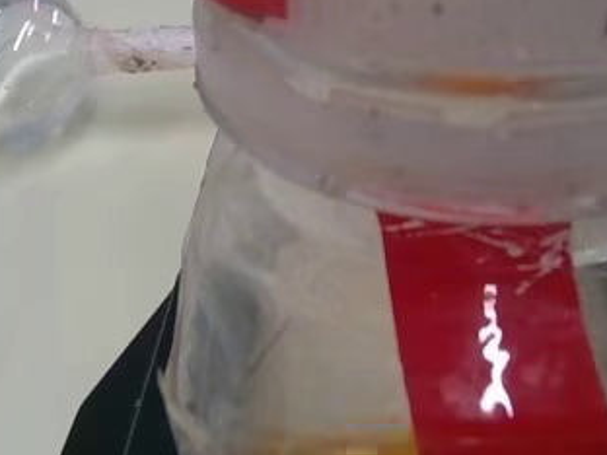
In the depth comparison of pixel (69, 230) and pixel (109, 405), the closer one is pixel (109, 405).
Relative to the camera, pixel (78, 74) sits at a depth of 277 millimeters.
Seen from the camera, pixel (109, 265) lies at a depth of 253 millimeters.
The picture puts pixel (47, 265) at a depth of 255 millimeters.
Relative to the camera, pixel (18, 292) sits at a depth of 248 millimeters.
Seen from the camera, pixel (53, 275) lies at a depth of 251 millimeters.
